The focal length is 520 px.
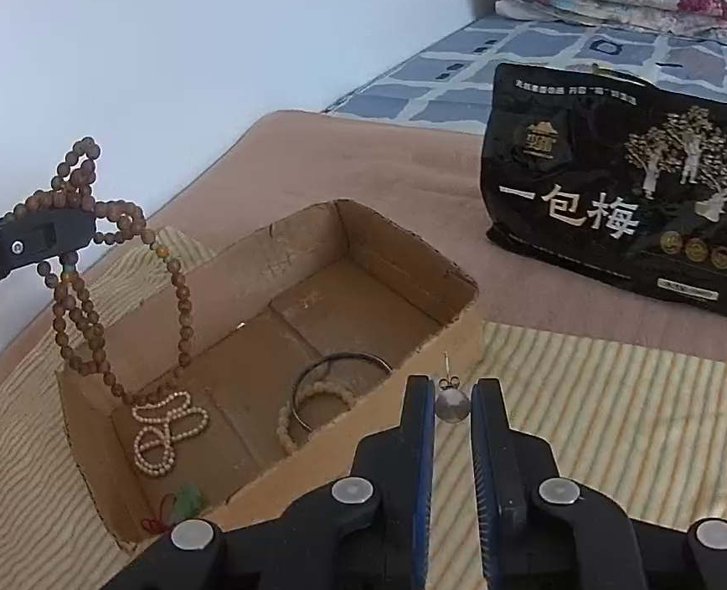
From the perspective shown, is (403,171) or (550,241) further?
(403,171)

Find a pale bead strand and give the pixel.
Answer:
[163, 428]

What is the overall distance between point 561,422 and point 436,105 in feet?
1.726

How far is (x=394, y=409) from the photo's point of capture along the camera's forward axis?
0.290m

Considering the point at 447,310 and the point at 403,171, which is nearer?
the point at 447,310

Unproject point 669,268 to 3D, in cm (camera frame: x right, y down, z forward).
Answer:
(21.6, -1.6, 32.0)

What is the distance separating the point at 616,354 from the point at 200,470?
0.283 m

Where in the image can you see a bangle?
(339, 378)

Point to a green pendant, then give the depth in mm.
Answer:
(186,501), 294 mm

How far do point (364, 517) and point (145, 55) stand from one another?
1.987ft

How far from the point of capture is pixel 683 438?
255 mm

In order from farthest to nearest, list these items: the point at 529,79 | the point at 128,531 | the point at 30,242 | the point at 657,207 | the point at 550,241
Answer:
the point at 550,241 → the point at 529,79 → the point at 657,207 → the point at 128,531 → the point at 30,242

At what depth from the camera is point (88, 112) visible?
1.619 feet

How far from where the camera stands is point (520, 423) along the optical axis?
0.297 m

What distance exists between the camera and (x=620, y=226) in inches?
13.34

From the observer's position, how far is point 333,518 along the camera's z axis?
0.076 meters

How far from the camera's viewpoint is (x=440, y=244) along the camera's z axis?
0.443 metres

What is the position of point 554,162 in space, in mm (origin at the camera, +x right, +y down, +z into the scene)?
(140, -98, 355)

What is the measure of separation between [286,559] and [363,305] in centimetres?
32.7

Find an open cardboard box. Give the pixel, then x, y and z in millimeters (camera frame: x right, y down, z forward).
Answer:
(423, 286), at (42, -6, 366)

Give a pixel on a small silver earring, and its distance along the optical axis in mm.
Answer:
[452, 401], 125 mm

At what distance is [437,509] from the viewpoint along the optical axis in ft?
0.882

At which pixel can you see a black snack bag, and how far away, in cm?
[641, 211], 32.6 cm
